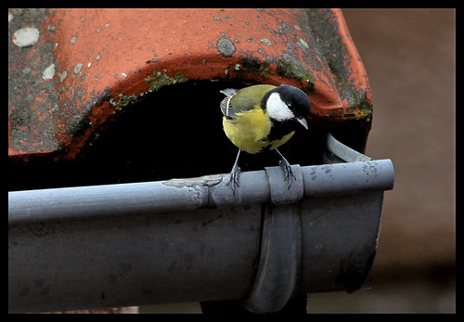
1. Let me know the depth of the great tit bird seen at [263, 121]. Use a full sentence.
From the lens, the great tit bird seen at [263, 121] is about 71.5cm away.
2. How far is the great tit bird seen at [263, 121] located from the metal gutter seen at [198, 238]? Use a full sentence.
From the great tit bird seen at [263, 121] to the metal gutter seen at [198, 238] it is 14.9cm.
3. Depth estimate for the metal gutter seen at [198, 238], please. Use a full sentence.
From where the picture was taken, the metal gutter seen at [198, 238] is about 59.0cm away.
